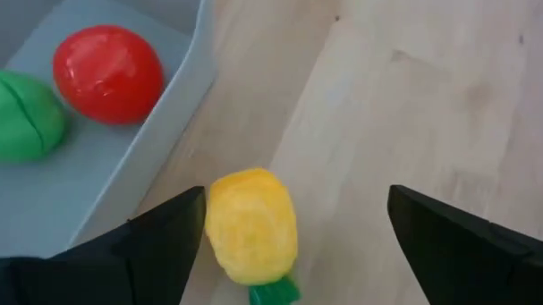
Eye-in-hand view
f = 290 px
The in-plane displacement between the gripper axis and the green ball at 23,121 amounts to 5.4 in to the left and 0.7 in up.
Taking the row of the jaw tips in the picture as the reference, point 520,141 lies above it.
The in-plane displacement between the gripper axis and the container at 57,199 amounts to 5.4 in to the left and 1.3 in down.
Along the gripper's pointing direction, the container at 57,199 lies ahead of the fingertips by 2.1 in.
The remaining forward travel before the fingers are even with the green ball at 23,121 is 1.9 in.
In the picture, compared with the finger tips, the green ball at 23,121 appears higher.
